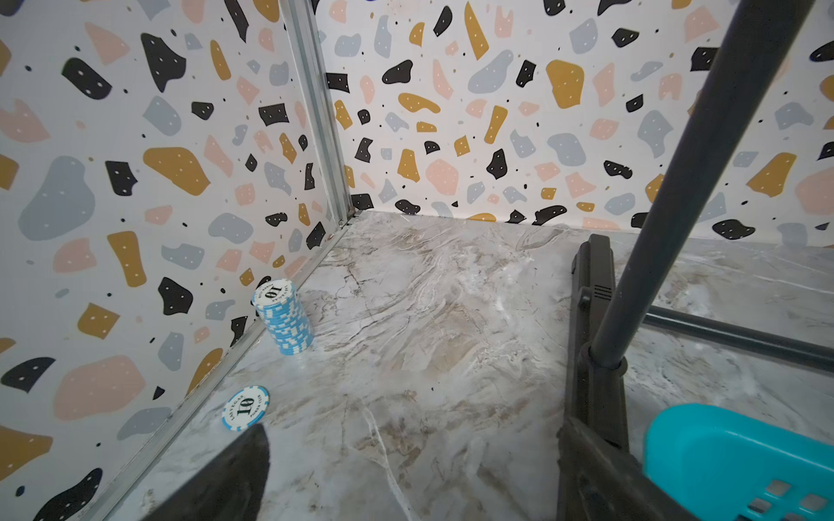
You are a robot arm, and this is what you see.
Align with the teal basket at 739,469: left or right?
right
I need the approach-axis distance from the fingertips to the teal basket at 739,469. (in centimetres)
1.2 cm
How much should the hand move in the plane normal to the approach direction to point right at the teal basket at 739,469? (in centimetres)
right 14.0 cm, down 3.8 cm
